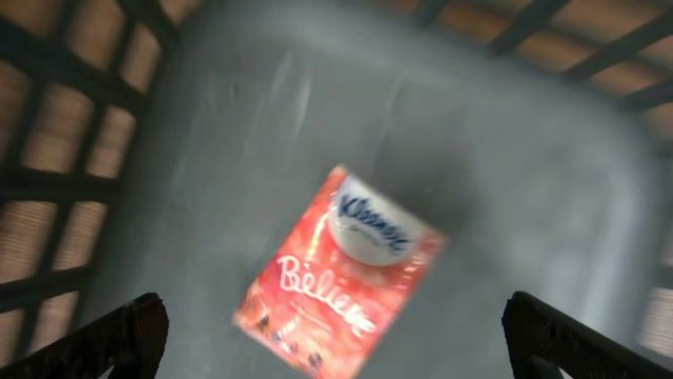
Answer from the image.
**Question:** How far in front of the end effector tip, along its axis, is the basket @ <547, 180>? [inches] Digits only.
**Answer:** 4

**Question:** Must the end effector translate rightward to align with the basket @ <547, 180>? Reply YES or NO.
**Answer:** YES

